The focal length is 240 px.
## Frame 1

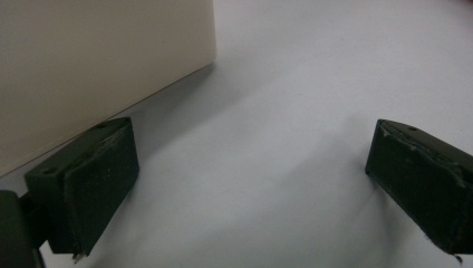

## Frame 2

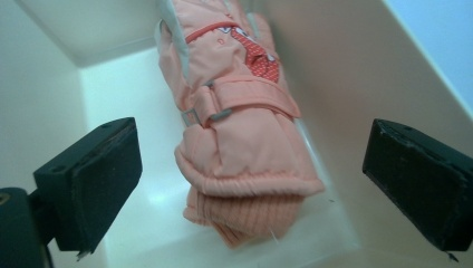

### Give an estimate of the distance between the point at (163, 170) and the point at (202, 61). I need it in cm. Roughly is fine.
11 centimeters

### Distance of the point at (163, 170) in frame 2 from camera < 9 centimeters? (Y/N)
N

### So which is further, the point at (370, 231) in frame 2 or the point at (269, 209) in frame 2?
the point at (370, 231) in frame 2

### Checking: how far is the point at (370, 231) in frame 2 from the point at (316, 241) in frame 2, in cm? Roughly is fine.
4 centimeters

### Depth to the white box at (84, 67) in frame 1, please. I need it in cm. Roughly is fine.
8 centimeters

